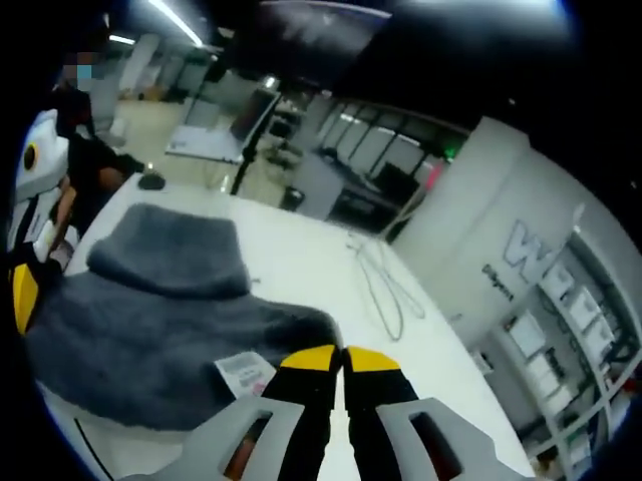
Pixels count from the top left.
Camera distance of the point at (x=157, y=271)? 11.8 inches
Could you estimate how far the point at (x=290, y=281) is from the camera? 19.9 inches
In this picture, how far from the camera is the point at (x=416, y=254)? 100.7 inches
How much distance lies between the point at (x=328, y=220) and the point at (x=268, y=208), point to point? 67.5 inches
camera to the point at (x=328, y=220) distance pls 95.4 inches
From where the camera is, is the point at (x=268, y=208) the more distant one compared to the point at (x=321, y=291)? Yes
